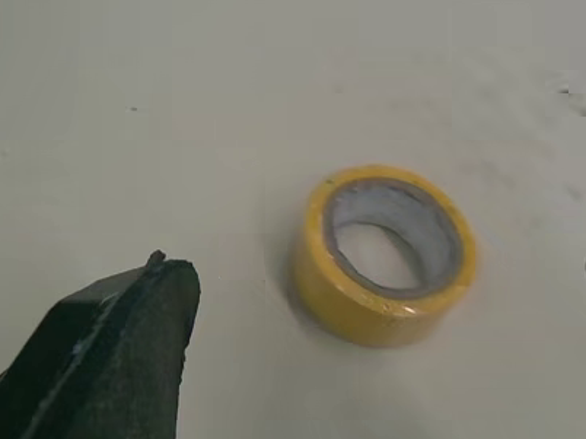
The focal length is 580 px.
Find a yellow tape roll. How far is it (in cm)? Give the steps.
Location: (381, 317)
Edge pixels: (313, 190), (439, 316)
Span in the image = sqrt((439 - 313)**2 + (316 - 190)**2) = 178 px
Real span ~ 4.2 cm
Depth = focal length * real span / span in the image = 580 * 4.2 / 178 = 13.7 cm
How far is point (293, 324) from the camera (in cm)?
12.9
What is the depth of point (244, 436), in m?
0.11
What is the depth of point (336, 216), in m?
0.14
